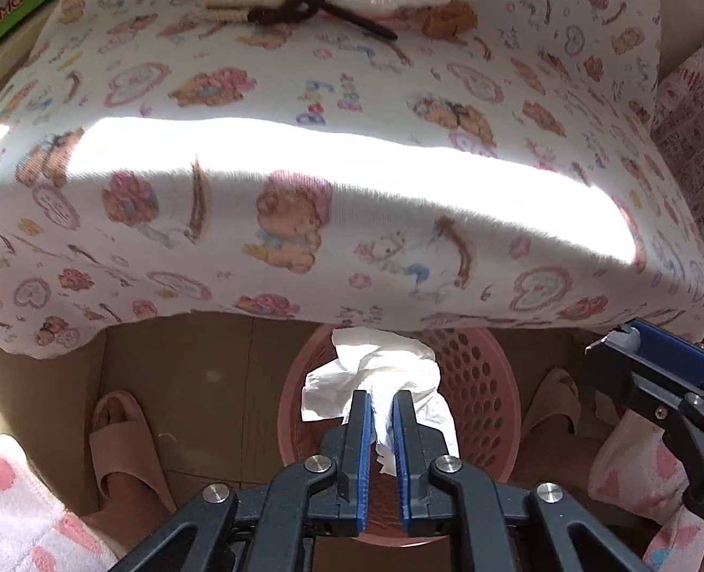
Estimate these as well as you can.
> Need depth of the tissue at pixel (381, 375) from the camera. Answer in inches. Round it. Leave out the unit.
5
> I'm trying to figure out how much farther back point (159, 458) is than point (242, 297). Any idea? Answer in inches. Round it. Leave out the unit.
9
> Checking: how far is point (574, 293) from my camera right now? Answer in inches. Round it. Leave out the unit.
5
